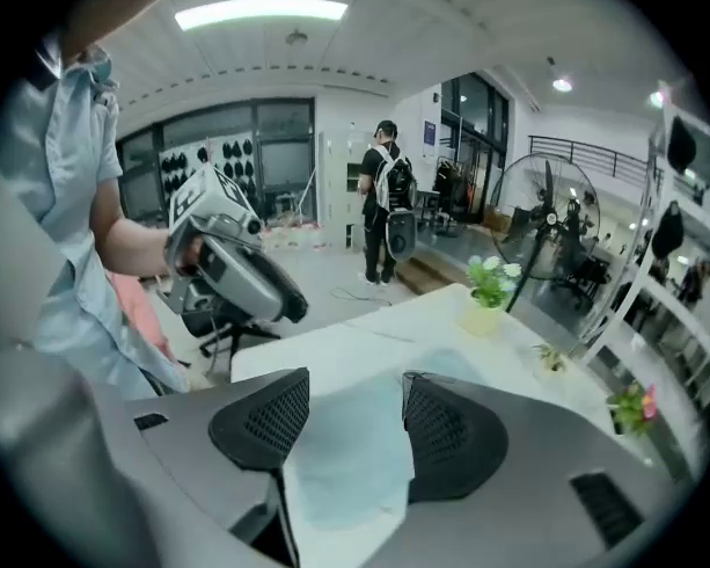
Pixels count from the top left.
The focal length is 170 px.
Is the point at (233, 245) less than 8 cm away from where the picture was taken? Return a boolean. false
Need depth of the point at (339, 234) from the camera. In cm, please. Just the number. 259.2
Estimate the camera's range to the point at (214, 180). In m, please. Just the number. 0.134
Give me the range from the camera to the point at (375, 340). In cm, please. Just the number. 35.7
